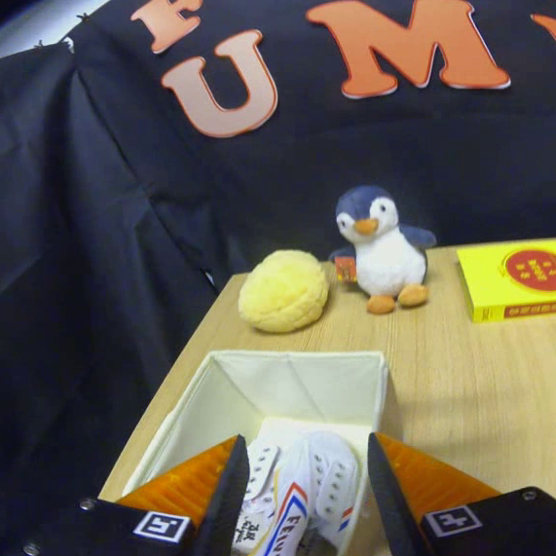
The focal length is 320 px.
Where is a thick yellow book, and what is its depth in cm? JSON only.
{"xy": [533, 277], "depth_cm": 41.9}
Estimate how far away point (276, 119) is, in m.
0.613
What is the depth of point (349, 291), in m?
0.606
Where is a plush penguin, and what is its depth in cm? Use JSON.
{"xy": [390, 260], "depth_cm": 48.9}
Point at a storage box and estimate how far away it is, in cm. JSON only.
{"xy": [281, 393], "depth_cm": 34.0}
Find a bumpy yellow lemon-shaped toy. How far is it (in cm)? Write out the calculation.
Location: (281, 301)
Edge pixels: (240, 291), (327, 291)
Apparent size = 327 - 240 = 87 px
Actual size: about 14.8 cm
Depth = focal length * actual size / apparent size = 320 * 14.8 / 87 = 54.4 cm
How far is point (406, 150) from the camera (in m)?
0.567
